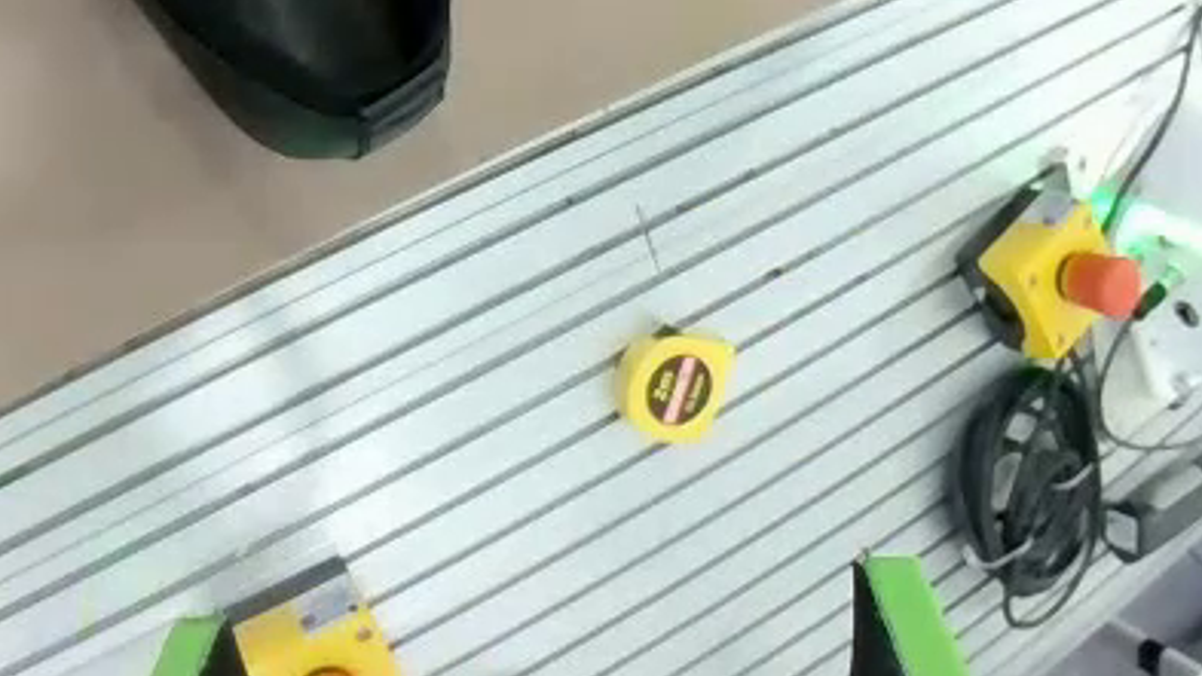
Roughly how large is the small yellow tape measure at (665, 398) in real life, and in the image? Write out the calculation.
Real size ≈ 5.7 cm
Edge pixels: (655, 436), (684, 333)
Size in the image = √((684 − 655)² + (436 − 333)²) = 107 px
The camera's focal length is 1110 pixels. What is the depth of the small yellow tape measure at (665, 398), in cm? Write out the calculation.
Distance = focal length × real size / size in the image = 1110 × 5.7 / 107 = 59.1 cm
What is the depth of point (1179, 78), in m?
0.73
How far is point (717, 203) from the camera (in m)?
0.61
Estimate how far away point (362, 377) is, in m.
0.55
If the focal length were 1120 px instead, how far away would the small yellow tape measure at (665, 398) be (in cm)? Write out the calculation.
Distance = focal length × real size / size in the image = 1120 × 5.7 / 107 = 59.7 cm
